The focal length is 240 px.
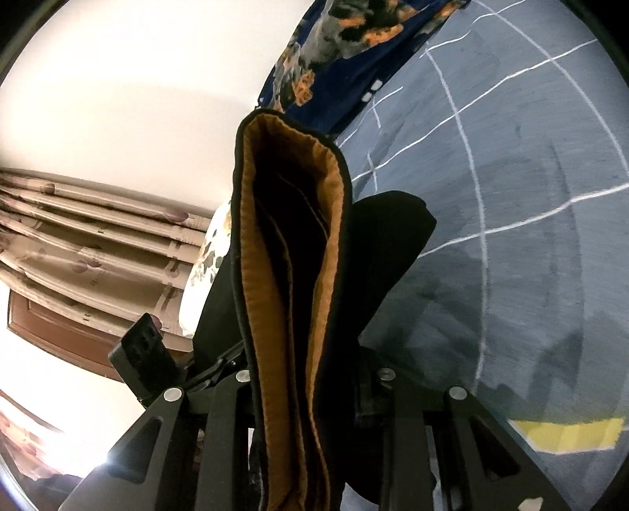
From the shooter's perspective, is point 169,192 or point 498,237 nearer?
point 498,237

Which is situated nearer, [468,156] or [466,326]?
[466,326]

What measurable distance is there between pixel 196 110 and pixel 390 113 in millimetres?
603

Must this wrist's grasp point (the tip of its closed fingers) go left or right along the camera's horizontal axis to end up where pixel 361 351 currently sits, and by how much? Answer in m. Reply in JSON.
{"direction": "right", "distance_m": 0.018}

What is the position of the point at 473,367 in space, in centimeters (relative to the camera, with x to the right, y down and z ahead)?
(9.3, 5.8, 11.1)

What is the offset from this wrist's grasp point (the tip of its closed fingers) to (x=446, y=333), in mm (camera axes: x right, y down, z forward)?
(84, 6, 8)

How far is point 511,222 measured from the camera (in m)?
0.110

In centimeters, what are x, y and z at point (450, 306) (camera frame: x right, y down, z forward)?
(8.9, 2.5, 14.0)

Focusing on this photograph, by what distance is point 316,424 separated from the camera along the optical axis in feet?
0.214

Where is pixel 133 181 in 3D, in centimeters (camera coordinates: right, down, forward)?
(-88.4, -42.5, 89.0)

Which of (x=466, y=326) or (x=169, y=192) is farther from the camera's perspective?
(x=169, y=192)

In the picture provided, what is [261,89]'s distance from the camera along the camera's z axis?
48.7 cm

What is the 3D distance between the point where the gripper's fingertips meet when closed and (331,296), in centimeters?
6.7

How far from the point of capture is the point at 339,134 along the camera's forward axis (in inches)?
14.81

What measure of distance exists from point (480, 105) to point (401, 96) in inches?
5.11

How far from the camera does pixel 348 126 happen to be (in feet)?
1.147

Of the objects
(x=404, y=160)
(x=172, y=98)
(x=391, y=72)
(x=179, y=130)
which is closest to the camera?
(x=404, y=160)

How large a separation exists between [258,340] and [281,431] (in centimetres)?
3.1

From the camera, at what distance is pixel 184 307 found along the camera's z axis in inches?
34.16

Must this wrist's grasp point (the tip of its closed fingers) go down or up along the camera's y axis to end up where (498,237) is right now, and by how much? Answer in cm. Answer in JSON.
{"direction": "up", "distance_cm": 5.6}

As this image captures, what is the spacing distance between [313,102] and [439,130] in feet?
0.809

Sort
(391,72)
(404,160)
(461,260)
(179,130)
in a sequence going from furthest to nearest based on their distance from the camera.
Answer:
(179,130) → (391,72) → (404,160) → (461,260)

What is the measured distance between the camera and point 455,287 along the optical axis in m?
0.141

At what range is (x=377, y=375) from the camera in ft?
0.263

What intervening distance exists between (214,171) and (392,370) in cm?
96.2

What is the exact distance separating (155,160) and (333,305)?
106.0 centimetres

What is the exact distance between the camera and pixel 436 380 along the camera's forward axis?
131 millimetres
